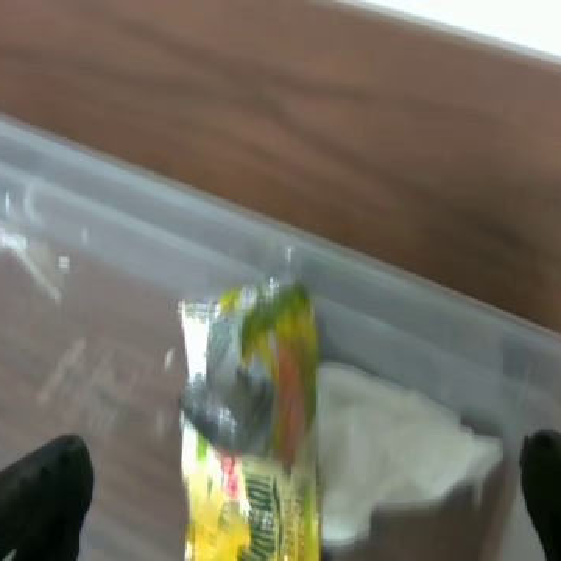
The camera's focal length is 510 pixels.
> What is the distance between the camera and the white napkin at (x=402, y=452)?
0.209 m.
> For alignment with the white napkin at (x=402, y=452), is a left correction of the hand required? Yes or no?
No.
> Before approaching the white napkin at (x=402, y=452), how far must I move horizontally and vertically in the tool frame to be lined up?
Right: 0.040 m, then down: 0.083 m.
